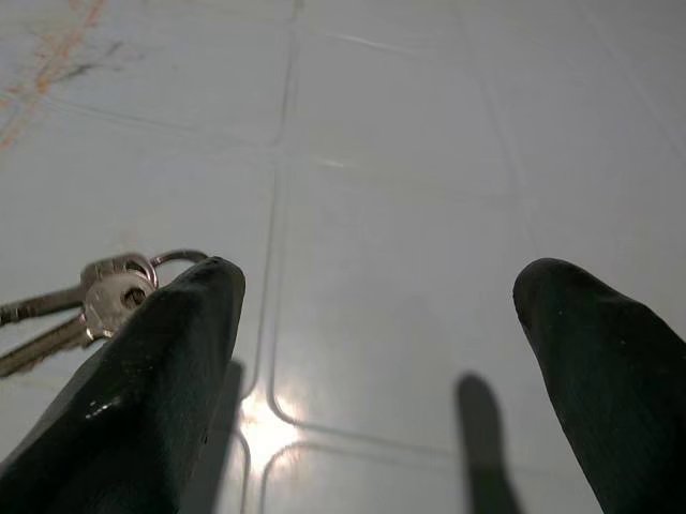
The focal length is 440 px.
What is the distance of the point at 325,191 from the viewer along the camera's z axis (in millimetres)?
176

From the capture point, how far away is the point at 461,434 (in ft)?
0.43

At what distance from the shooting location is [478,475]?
0.13 m

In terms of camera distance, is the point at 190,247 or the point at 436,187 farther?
the point at 436,187

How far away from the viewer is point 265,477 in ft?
0.37

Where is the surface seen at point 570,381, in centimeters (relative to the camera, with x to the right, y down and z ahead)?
(4.3, 2.5, 8.2)

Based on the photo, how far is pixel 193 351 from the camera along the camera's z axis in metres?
0.07

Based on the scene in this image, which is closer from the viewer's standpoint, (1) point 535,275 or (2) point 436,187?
(1) point 535,275

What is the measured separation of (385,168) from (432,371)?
0.304ft

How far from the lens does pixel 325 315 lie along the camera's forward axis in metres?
0.14

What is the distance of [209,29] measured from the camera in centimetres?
23.1

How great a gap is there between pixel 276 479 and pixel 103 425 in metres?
0.07

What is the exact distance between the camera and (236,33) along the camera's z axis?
0.764 feet

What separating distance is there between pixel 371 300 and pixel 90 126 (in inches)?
5.21

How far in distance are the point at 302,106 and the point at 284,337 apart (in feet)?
0.40

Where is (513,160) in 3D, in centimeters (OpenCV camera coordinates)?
(8.6, -4.6, 21.8)

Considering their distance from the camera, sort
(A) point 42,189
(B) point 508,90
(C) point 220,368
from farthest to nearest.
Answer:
(B) point 508,90 → (A) point 42,189 → (C) point 220,368

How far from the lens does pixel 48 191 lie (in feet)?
0.49

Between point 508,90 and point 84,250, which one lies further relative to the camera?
point 508,90

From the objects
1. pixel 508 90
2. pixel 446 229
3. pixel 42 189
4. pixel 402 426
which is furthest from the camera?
pixel 508 90

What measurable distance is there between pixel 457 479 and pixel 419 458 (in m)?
0.01

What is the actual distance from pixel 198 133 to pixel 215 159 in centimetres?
1.7

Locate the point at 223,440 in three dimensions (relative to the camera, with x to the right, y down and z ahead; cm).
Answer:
(-3.3, 5.2, 11.7)
